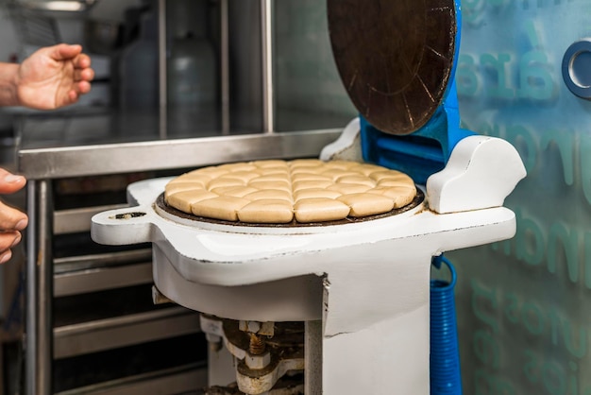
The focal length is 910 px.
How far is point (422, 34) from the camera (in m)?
1.40
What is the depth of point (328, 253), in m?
1.23
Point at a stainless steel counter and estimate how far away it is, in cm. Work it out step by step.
Location: (140, 152)
Opposite edges: (18, 152), (335, 138)
Span in the image = √((335 − 18)² + (152 − 138)²) = 317 px
True span ≈ 60.0 cm
Depth = focal length × true span / span in the image = 910 × 60.0 / 317 = 172.2 cm
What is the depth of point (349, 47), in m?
1.59
